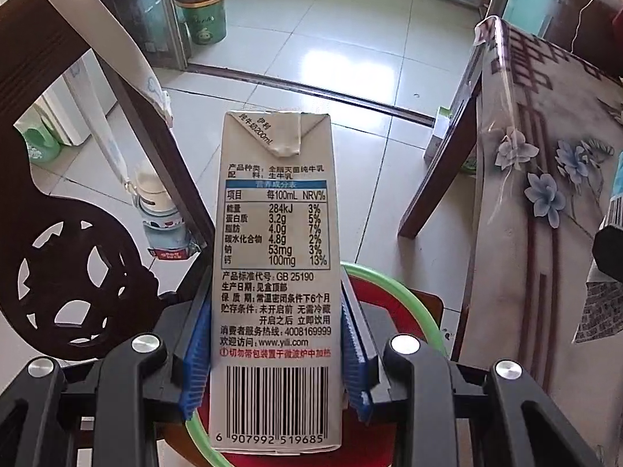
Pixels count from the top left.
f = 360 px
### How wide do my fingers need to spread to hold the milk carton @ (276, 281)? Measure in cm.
Around 3.7 centimetres.

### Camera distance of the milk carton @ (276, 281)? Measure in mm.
Around 98 millimetres.

